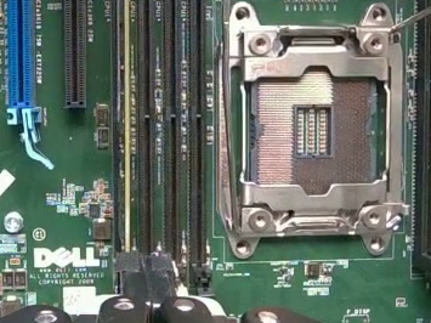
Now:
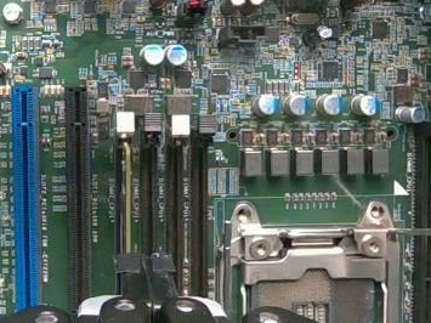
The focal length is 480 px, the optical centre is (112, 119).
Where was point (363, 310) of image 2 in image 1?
[366, 115]
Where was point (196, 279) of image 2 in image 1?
[194, 82]
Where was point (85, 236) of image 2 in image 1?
[80, 35]
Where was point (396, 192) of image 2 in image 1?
out of view
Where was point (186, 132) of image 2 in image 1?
out of view
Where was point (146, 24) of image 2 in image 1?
out of view
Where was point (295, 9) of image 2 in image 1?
out of view
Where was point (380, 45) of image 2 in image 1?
out of view
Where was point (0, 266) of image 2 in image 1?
out of view
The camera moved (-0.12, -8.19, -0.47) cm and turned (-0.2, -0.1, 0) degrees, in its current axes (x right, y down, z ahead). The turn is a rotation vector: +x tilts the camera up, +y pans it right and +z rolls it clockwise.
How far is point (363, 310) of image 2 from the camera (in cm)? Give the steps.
Match in image 1: (366, 115)
Lens distortion: small
Corrected for the turn = (366, 115) rotated by (0.2, 0.1, 0) degrees = (367, 113)
Shift in y = 113 − 310 = -197 px
Pixels from centre = 113 − 119 = -6 px
Depth = (focal length × move down − pixels from centre × move ahead) / shift = (480 × (-8.19) − (-6) × (-0.47)) / (-197) = (-3931.2 − 2.82) / (-197) = -3934.02 / (-197) = 20.0 cm
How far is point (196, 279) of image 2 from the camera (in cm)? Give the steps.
Match in image 1: (194, 82)
Lens distortion: small
Corrected for the turn = (194, 82) rotated by (0.2, 0.1, 0) degrees = (195, 80)
Shift in y = 80 − 279 = -199 px
Pixels from centre = 80 − 119 = -39 px
Depth = (focal length × move down − pixels from centre × move ahead) / shift = (480 × (-8.19) − (-39) × (-0.47)) / (-199) = (-3931.2 − 18.33) / (-199) = -3949.53 / (-199) = 19.8 cm
